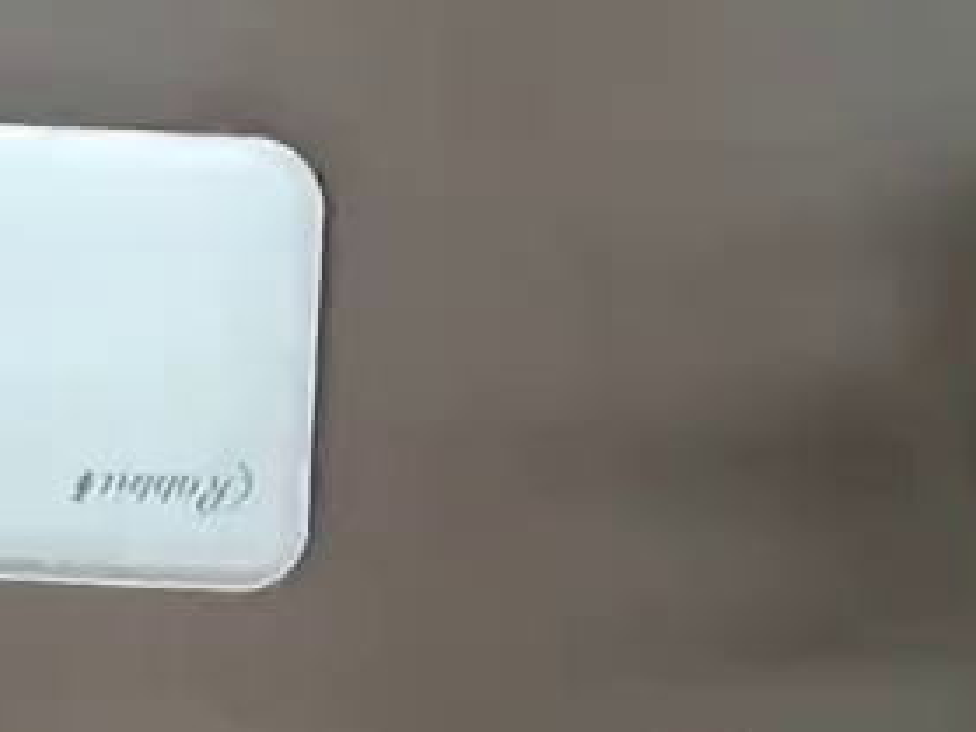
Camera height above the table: 64.8cm
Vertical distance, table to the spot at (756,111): 0.0cm
